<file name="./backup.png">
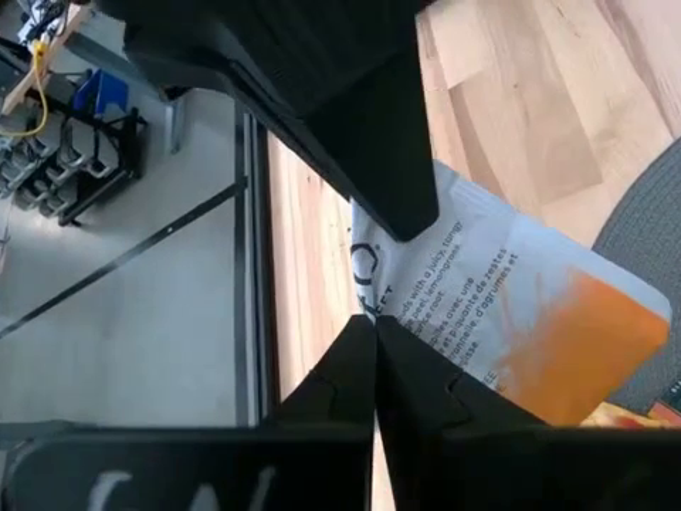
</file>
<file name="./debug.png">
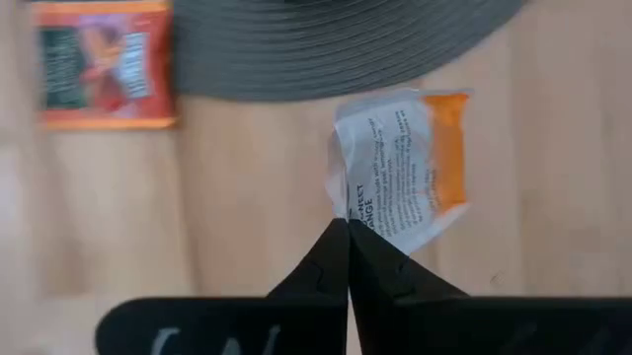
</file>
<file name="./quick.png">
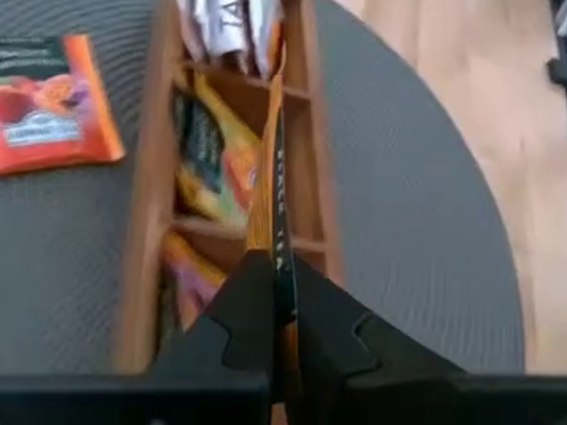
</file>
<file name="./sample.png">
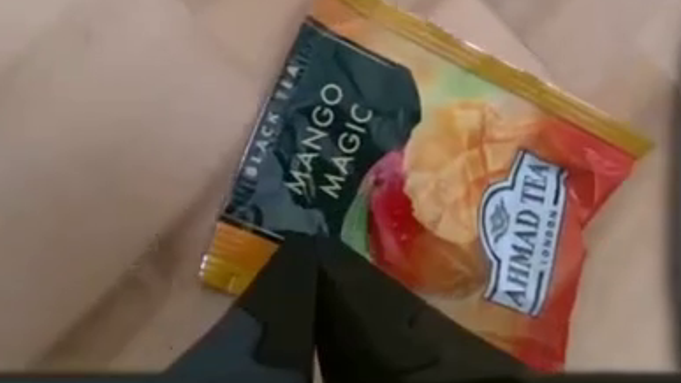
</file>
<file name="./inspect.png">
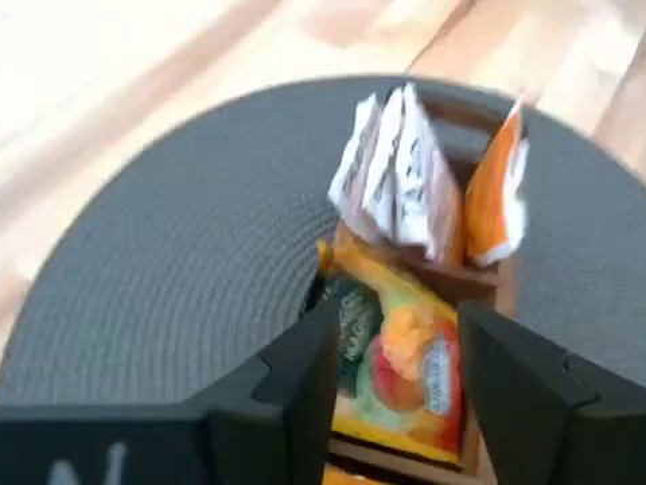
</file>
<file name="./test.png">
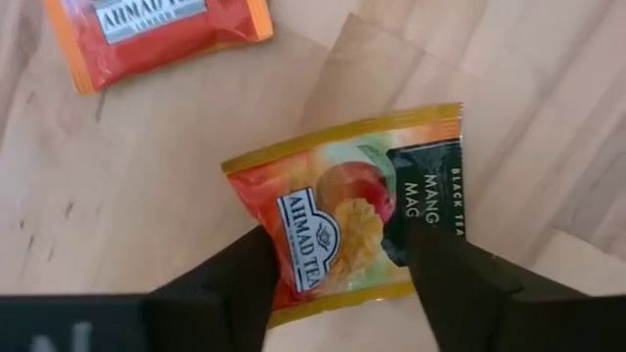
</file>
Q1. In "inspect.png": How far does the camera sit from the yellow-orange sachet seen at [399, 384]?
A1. 0.5 feet

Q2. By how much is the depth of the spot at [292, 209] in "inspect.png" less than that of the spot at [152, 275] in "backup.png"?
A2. 7.2 feet

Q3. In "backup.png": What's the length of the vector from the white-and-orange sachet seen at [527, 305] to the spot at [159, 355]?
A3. 7.6 feet

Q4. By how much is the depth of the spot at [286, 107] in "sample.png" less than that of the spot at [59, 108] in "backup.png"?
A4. 8.0 feet

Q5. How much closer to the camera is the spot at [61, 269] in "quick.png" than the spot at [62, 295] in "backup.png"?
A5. 9.7 feet

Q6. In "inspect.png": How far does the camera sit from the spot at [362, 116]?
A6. 0.6 feet

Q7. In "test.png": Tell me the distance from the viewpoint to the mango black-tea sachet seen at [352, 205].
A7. 0.3 feet

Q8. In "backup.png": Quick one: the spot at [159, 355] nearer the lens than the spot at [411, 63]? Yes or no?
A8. no

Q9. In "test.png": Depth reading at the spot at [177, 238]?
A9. 0.4 feet

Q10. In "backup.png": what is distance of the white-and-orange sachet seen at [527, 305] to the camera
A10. 0.3 feet

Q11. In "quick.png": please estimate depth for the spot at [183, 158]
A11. 0.7 feet

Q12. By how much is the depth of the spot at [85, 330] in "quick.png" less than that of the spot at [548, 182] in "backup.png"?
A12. 0.5 feet

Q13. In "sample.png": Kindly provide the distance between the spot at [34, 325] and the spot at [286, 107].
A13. 0.2 feet

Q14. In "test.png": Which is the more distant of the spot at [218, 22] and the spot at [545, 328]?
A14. the spot at [218, 22]

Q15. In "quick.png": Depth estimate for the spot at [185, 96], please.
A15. 0.7 feet

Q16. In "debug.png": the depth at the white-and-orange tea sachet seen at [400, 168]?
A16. 0.4 feet

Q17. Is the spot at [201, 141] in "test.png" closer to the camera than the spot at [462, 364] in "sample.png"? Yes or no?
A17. no

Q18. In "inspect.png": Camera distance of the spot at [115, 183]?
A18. 0.8 feet

